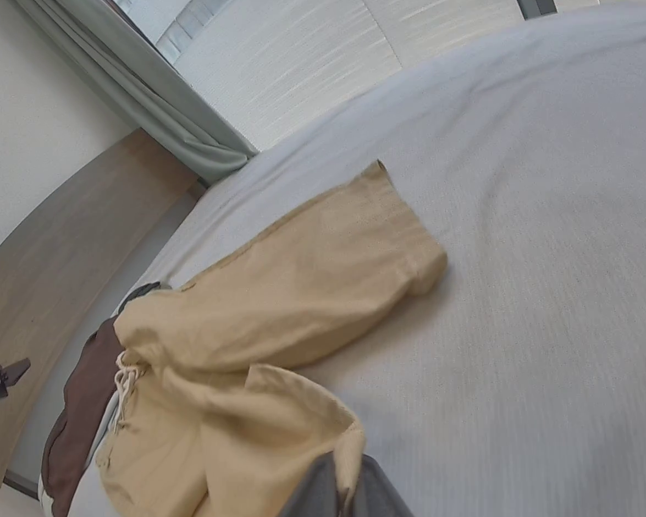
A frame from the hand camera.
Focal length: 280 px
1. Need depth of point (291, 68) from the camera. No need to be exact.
I'd say 108cm.
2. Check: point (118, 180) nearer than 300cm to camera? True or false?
true
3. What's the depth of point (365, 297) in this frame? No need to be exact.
The camera is 18cm from point (365, 297).
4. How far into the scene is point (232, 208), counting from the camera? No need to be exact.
Somewhere near 67cm.
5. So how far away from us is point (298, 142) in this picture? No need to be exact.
84cm from the camera.
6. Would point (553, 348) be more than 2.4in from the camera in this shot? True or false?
true
